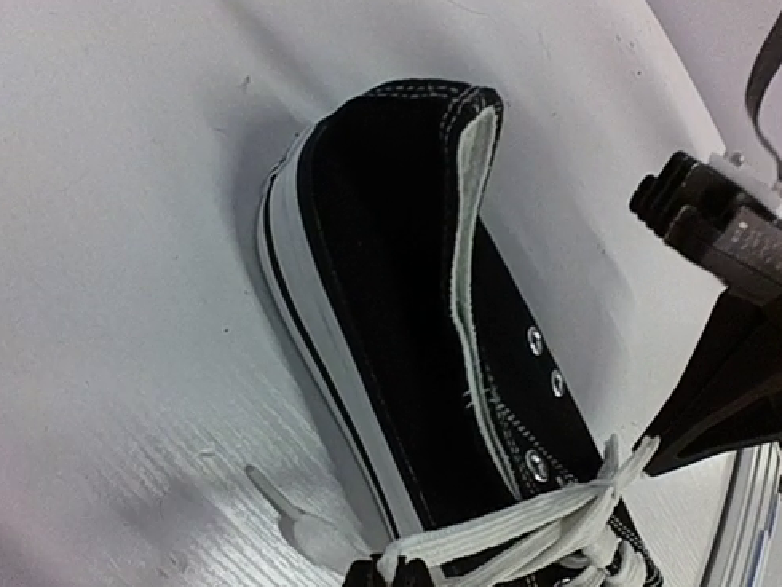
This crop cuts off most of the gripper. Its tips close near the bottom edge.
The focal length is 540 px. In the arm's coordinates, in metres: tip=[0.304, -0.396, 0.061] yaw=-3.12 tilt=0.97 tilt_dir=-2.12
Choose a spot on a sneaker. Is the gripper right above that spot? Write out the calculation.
Sneaker: at (423, 343)
Where the gripper would land: (270, 543)
Error right in the picture ≈ 0.023 m
Error up in the picture ≈ 0.053 m
Picture right, in the arm's axes = (cos(yaw), sin(yaw)) = (cos(-3.12), sin(-3.12)) = (-1.000, -0.022)
Picture up, in the arm's axes = (-sin(yaw), cos(yaw)) = (0.022, -1.000)
Move = error right × picture right + error up × picture up = 0.023 × (-1.000, -0.022) + 0.053 × (0.022, -1.000) = (-0.022, -0.054) m
Goal = tip + move = (0.304, -0.396) + (-0.022, -0.054) = (0.282, -0.450) m
Distance to move = √((-0.022)² + (-0.054)²) = 0.058 m
Lined up (within 0.02 m)? 0.058 ≥ 0.02, so no
